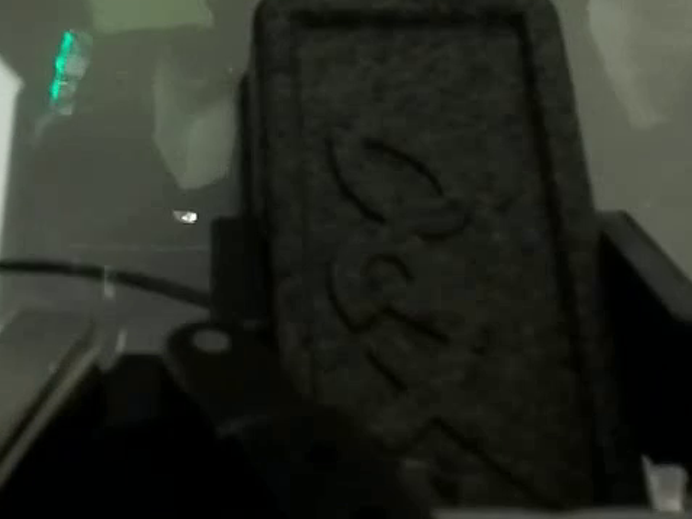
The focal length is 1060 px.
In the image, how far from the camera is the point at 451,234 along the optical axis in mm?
161

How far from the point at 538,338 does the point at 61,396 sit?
0.248ft

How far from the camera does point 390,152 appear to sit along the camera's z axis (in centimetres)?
16.5

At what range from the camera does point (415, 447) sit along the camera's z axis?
0.502 feet

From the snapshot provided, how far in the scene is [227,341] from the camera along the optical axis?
12.2cm

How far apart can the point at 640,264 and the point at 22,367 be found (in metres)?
0.085

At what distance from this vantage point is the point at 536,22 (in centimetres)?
17.6

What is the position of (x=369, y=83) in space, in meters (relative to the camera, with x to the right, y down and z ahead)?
(0.004, -0.028, 0.169)

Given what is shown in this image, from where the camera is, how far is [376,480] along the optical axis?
94 mm

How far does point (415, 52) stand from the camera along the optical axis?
17.3cm

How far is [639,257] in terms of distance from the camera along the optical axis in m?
0.153

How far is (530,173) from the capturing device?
0.553 ft

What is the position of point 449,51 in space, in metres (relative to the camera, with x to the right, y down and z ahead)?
(0.017, -0.034, 0.174)

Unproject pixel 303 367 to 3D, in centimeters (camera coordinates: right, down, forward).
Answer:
(-0.6, 1.5, 15.3)

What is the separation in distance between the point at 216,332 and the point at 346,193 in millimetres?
45

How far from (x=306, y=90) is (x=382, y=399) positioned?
0.163 feet
